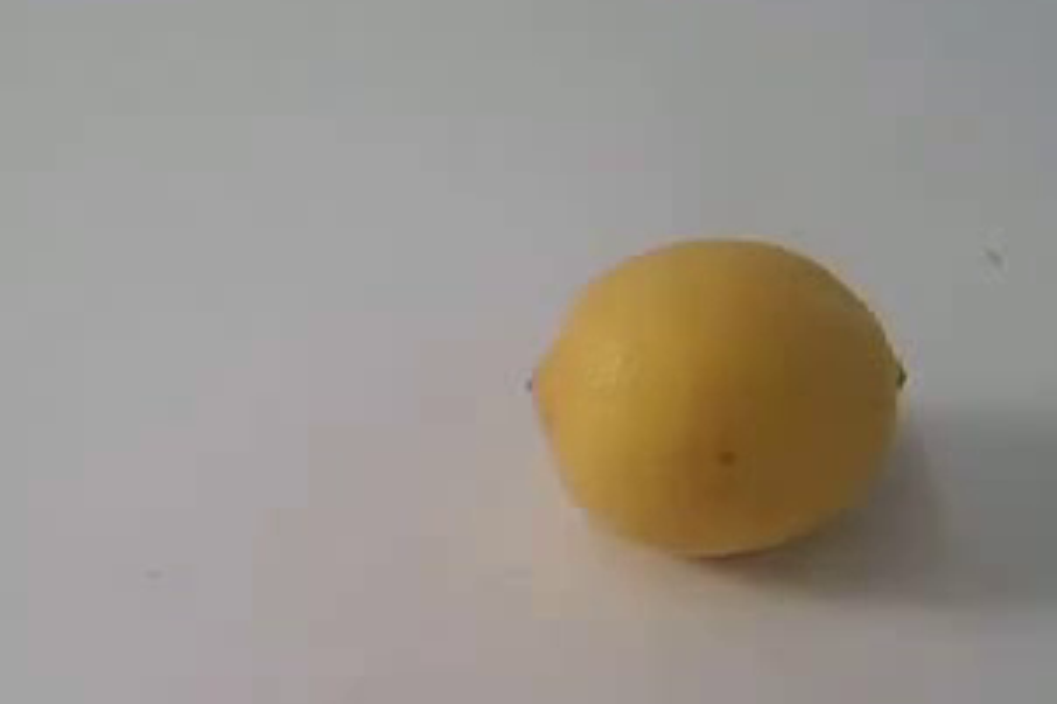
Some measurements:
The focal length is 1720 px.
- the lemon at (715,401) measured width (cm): 6
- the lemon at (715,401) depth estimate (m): 0.28
